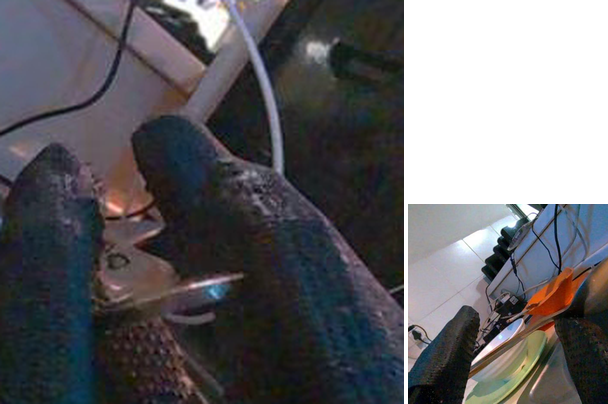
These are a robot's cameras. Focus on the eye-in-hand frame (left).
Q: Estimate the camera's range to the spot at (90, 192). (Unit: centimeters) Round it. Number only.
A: 8
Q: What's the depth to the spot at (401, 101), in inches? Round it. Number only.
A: 24
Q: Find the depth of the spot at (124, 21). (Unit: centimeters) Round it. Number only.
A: 67
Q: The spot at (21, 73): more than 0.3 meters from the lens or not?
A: yes
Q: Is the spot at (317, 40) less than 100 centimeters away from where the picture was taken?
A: yes
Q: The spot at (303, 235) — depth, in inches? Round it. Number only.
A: 3
